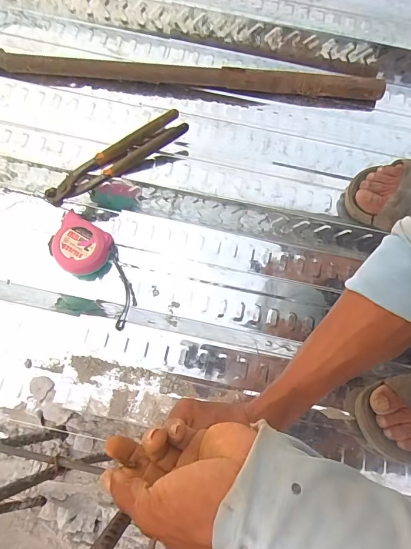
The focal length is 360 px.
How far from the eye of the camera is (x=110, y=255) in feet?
1.727

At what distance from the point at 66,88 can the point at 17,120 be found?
0.137m

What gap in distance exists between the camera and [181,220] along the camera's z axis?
55.3 cm

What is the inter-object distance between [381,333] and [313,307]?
0.223m

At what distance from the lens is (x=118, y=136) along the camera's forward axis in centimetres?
55.1

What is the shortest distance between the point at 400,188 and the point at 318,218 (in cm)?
11.4

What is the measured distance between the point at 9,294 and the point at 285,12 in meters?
0.648

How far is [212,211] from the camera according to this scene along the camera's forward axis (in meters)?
0.538

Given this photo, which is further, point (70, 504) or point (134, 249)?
point (134, 249)

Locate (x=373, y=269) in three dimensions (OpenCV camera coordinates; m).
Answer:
(0.148, -0.004, 0.313)

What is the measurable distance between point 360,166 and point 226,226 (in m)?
0.222

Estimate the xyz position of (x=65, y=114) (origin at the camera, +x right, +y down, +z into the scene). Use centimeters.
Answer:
(-22.2, -25.3, 56.5)

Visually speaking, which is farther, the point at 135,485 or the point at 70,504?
the point at 70,504

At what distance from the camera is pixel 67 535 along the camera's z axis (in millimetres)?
439

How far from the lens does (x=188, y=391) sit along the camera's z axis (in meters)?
0.450

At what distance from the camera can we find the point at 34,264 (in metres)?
0.546

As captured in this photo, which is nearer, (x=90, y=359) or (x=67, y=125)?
(x=90, y=359)

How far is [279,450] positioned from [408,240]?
0.198 meters

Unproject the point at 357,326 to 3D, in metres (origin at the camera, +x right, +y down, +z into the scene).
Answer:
(0.133, 0.045, 0.311)

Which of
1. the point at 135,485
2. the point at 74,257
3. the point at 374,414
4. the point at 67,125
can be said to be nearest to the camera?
the point at 135,485

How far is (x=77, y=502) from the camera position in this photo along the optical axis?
1.481 ft

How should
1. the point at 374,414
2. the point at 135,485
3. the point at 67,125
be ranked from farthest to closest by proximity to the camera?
the point at 67,125, the point at 374,414, the point at 135,485

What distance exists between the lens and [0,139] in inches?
21.55
